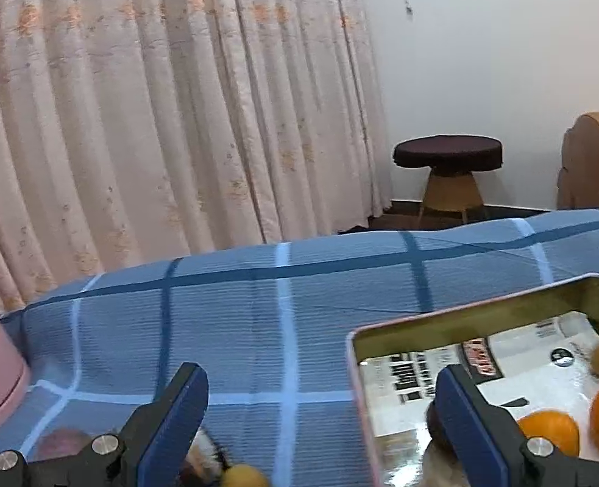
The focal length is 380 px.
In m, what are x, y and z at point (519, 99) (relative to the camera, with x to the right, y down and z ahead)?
(1.359, -0.932, 1.940)

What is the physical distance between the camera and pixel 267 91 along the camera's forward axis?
1.53m

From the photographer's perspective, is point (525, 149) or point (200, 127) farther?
point (525, 149)

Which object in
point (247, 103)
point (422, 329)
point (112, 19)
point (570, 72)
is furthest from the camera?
point (570, 72)

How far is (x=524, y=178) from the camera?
213.1 centimetres

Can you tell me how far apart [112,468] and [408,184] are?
2.62m

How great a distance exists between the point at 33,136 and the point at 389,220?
6.776 ft

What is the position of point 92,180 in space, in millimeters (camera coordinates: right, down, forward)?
(-602, -190, 962)

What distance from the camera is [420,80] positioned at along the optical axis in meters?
2.22

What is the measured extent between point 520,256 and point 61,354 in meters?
0.43

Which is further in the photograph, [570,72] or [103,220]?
[570,72]

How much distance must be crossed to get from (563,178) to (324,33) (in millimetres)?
1522

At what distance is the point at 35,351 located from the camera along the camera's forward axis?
32.1 cm

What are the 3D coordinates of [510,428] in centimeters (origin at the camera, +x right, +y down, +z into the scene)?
(5.1, 4.4, 7.2)

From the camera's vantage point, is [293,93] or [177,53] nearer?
[177,53]

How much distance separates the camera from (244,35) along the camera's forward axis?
4.456 feet

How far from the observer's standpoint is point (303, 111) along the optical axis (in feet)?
5.78

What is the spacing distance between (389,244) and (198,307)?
164 millimetres

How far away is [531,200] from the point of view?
2.16 meters

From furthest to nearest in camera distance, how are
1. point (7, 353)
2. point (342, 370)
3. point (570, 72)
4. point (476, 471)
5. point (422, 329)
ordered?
point (570, 72)
point (7, 353)
point (342, 370)
point (422, 329)
point (476, 471)

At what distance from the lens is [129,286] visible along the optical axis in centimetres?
32.4

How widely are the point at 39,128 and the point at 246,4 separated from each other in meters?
1.00

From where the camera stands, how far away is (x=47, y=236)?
853mm
